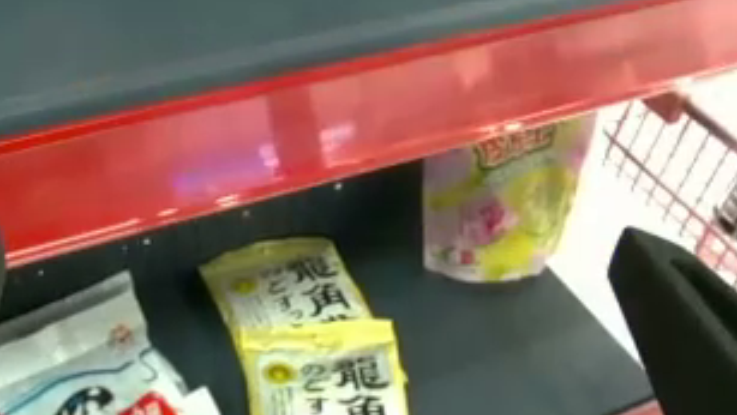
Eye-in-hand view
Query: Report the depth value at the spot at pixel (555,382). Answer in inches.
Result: Roughly 27.8 inches
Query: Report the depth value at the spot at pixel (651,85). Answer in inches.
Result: Roughly 13.9 inches
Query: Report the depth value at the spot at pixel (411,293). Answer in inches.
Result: Roughly 29.9 inches
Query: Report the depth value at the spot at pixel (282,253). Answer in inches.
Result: Roughly 29.8 inches
